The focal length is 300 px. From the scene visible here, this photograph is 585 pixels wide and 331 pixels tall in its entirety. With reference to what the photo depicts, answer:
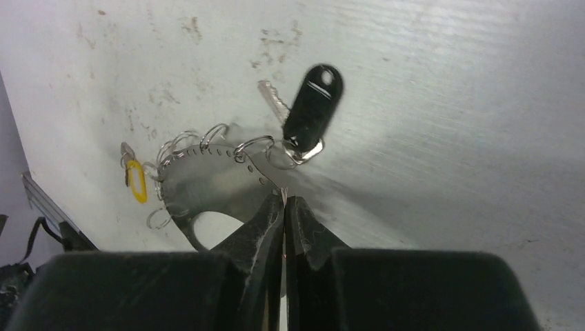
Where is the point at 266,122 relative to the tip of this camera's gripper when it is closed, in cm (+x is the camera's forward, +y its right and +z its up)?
(3.0, -1.1, 4.4)

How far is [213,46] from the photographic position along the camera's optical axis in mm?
188

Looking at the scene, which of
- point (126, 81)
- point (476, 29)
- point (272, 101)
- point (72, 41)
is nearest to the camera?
point (476, 29)

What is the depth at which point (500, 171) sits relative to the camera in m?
0.115

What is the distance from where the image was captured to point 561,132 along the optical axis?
0.332 feet

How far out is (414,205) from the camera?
14.0 centimetres

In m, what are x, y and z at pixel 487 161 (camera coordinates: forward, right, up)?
(0.117, 0.078, 0.001)

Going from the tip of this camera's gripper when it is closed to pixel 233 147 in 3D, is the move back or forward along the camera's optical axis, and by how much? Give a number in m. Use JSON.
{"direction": "forward", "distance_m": 0.053}

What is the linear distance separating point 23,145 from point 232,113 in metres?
0.589

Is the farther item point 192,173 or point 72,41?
point 72,41

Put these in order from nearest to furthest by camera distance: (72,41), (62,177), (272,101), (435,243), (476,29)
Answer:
(476,29) → (435,243) → (272,101) → (72,41) → (62,177)

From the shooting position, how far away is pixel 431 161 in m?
0.129

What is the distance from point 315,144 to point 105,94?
0.247 metres

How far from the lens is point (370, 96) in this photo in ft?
0.451

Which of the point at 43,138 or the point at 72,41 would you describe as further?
the point at 43,138

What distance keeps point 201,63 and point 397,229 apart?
15.8 centimetres

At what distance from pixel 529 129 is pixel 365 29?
0.074 metres

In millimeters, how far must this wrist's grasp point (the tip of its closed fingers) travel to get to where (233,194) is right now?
76

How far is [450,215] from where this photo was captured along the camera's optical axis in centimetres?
13.1

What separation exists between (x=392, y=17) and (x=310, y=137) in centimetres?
6.7

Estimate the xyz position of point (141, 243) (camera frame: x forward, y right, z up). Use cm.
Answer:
(34.9, -17.4, -9.2)

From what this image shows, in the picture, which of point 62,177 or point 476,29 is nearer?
point 476,29

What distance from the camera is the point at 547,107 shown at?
0.101 metres

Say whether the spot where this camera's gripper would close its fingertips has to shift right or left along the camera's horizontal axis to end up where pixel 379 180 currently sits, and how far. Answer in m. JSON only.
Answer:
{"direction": "right", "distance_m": 0.046}

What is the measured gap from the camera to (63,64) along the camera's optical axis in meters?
0.336

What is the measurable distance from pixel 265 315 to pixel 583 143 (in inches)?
4.56

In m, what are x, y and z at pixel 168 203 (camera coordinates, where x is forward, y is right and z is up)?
(0.276, -0.112, -0.035)
